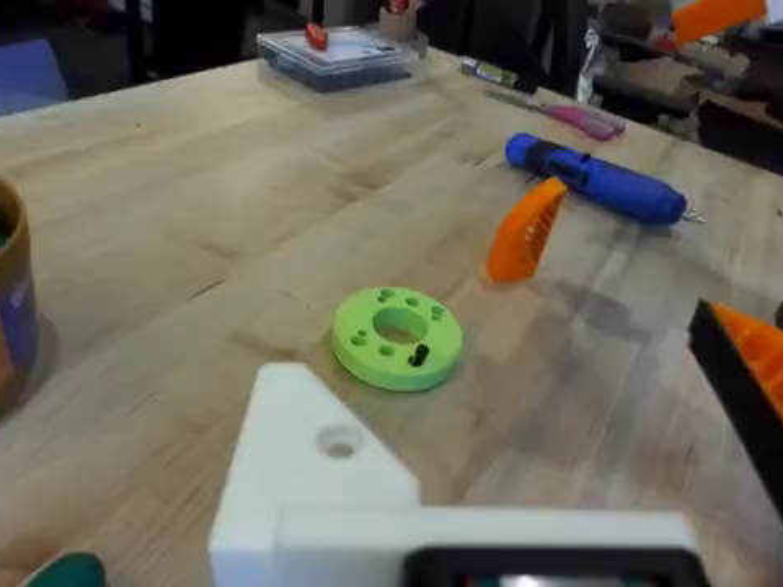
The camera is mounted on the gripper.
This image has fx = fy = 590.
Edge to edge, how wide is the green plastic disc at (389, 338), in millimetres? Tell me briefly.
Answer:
Approximately 86 mm.
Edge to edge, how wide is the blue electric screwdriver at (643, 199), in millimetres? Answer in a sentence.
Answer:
My estimate is 44 mm.
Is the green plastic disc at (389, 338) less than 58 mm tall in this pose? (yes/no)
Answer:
yes
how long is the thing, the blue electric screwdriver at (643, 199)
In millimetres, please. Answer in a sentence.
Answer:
My estimate is 229 mm.
